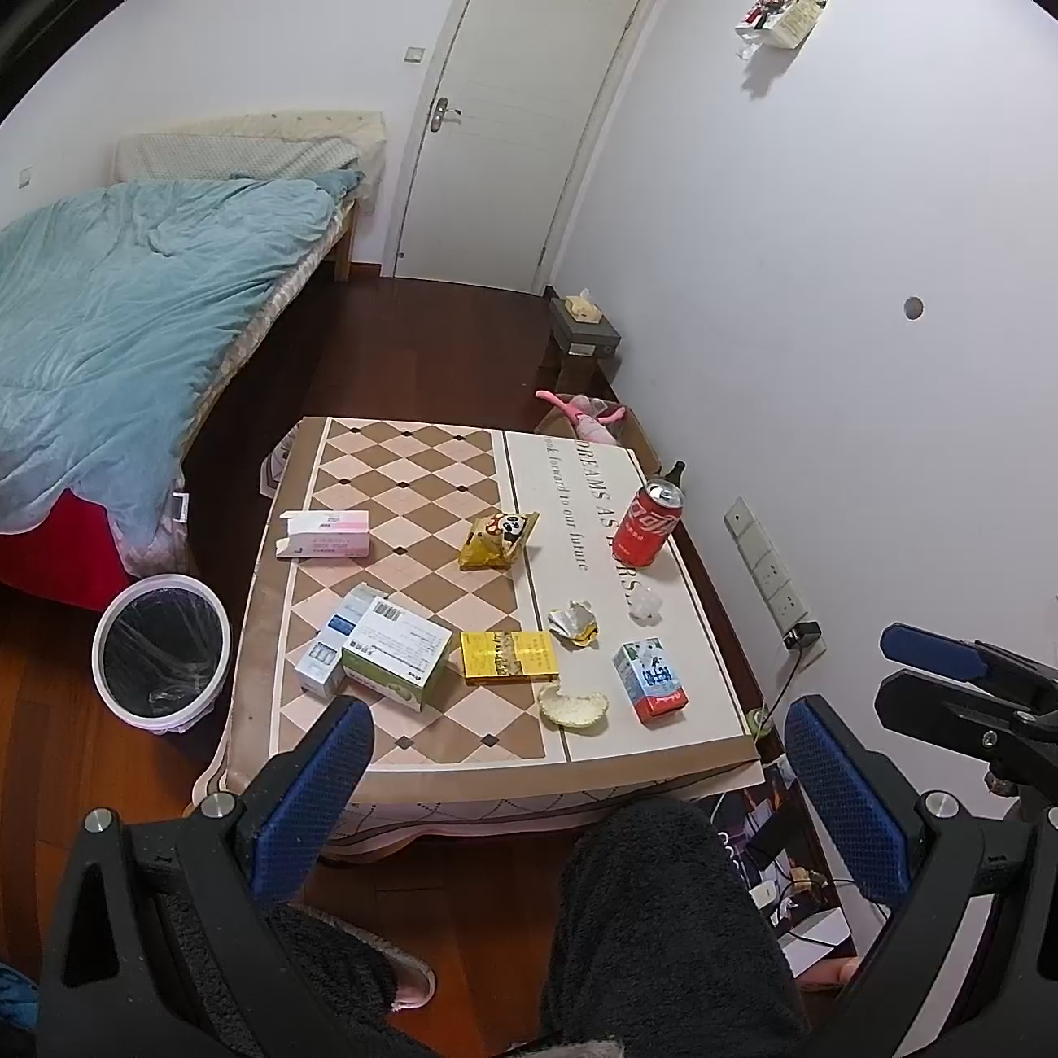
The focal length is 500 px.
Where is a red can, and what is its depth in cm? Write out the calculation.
Position in the image: (652, 516)
Opposite edges: (632, 501), (675, 527)
Apparent size = sqrt((675 - 632)**2 + (527 - 501)**2) = 50 px
Real size ~ 6.3 cm
Depth = focal length * real size / apparent size = 500 * 6.3 / 50 = 63.0 cm
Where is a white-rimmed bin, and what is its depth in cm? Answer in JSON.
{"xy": [163, 633], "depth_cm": 62.5}
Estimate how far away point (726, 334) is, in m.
1.21
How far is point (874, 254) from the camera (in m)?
0.74
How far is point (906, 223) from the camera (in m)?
0.65
